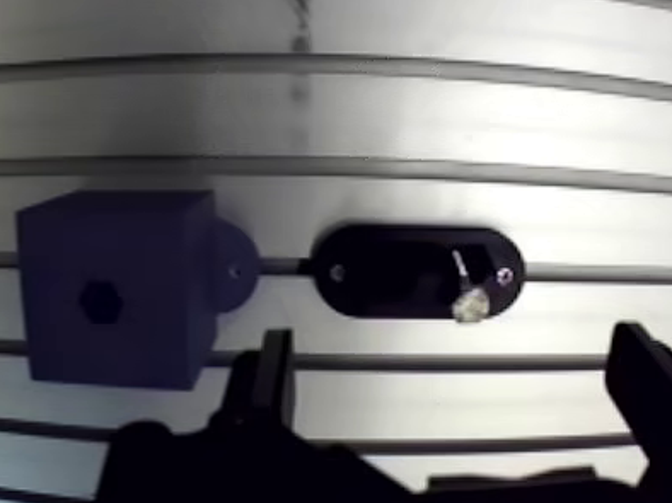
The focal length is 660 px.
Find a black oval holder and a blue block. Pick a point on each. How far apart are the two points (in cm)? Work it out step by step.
Black oval holder: pixel (379, 270), depth ≈ 31.3 cm
Blue block: pixel (132, 326), depth ≈ 25.7 cm
Offset in the image plane ≈ 10.6 cm
Depth offset = 31.3 − 25.7 = 5.6 cm
Distance = √(offset in the image plane² + depth offset²) = √(10.6² + 5.6²) = 12.0 cm
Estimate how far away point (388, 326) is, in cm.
33.2
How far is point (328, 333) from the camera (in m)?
0.333
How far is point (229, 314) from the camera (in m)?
0.329
